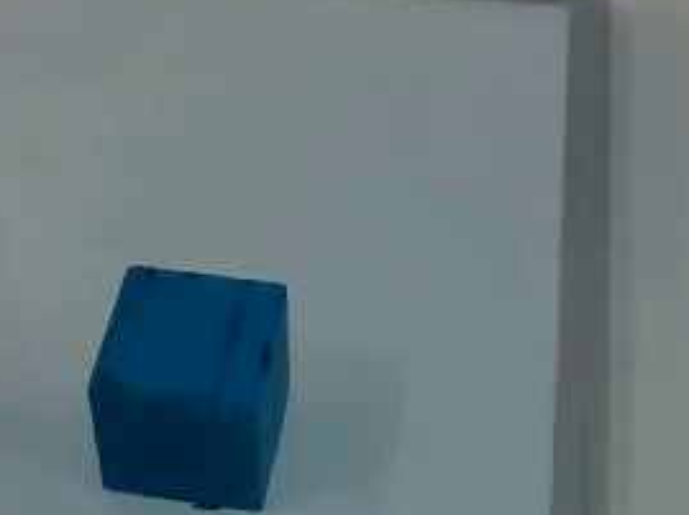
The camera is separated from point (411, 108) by 0.60m.
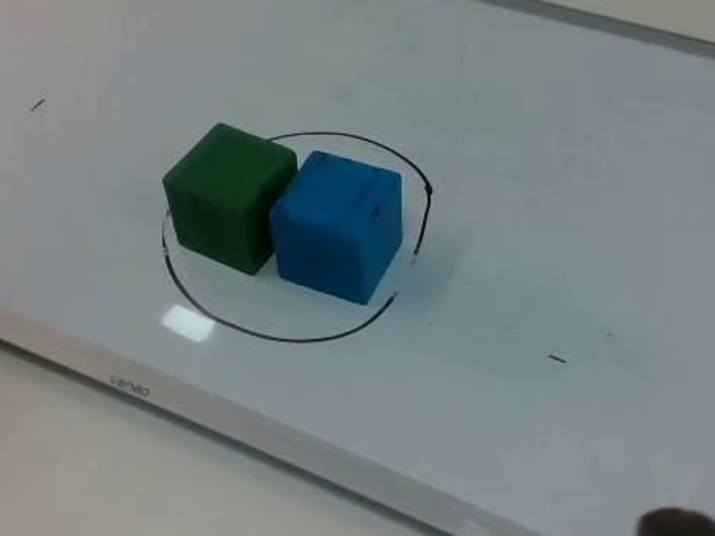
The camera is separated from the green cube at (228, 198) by 0.48m.
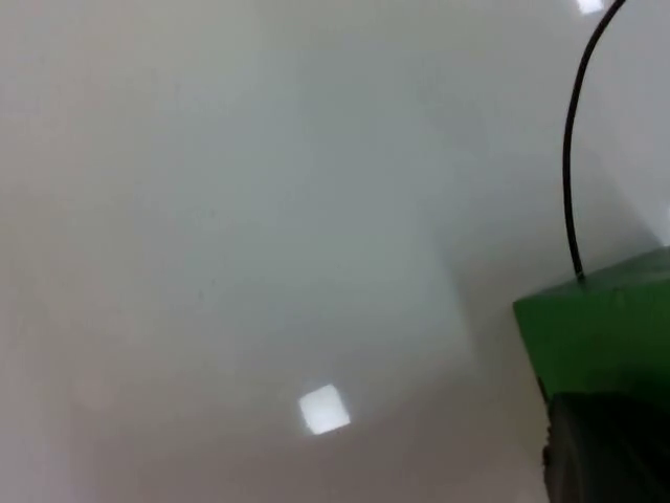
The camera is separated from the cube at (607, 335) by 0.11m.
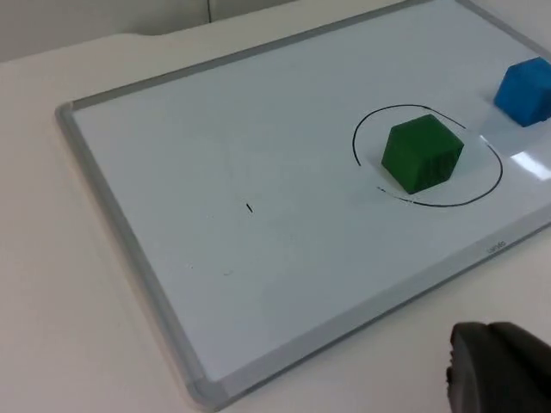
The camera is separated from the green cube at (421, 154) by 0.48m.
